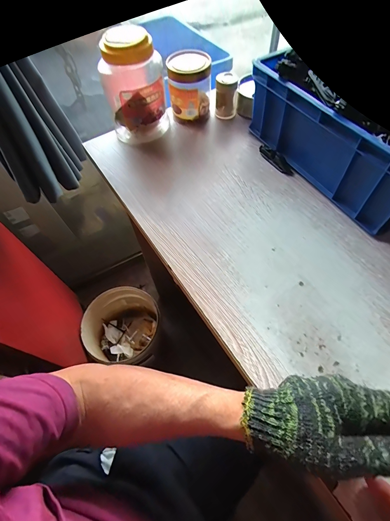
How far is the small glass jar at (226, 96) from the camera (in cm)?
56.7
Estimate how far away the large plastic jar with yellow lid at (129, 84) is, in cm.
52.2
